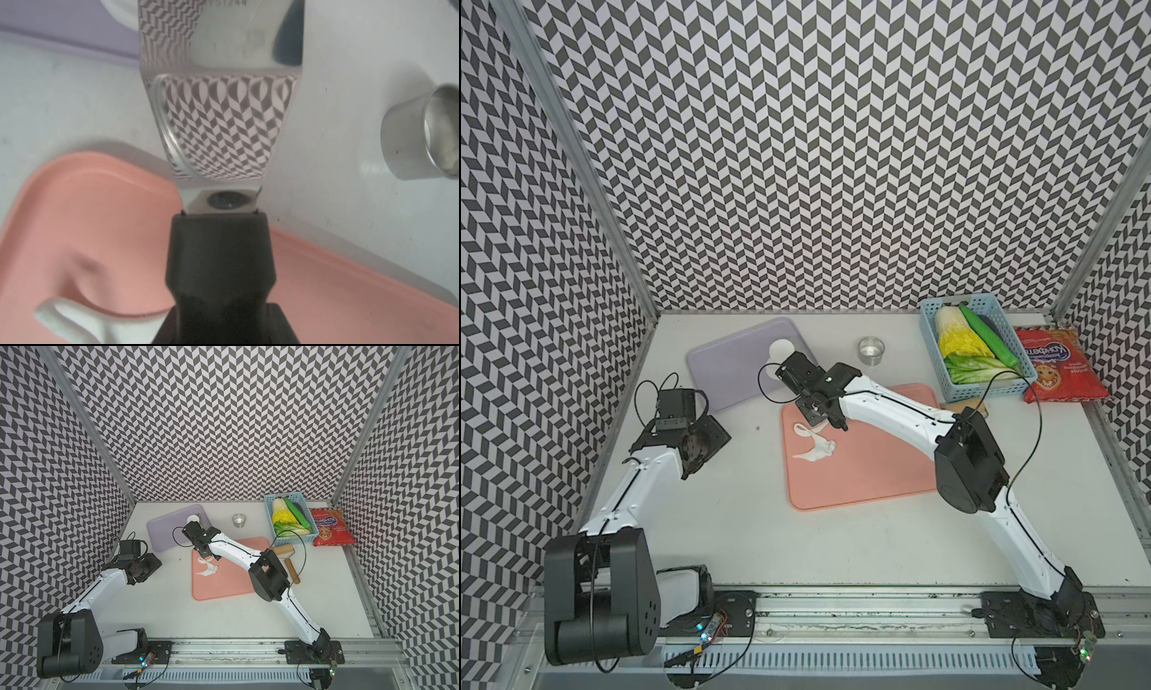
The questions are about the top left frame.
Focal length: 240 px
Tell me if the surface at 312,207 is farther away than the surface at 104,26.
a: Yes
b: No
a
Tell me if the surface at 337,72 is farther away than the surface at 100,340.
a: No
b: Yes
b
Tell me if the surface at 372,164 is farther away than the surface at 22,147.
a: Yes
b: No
a
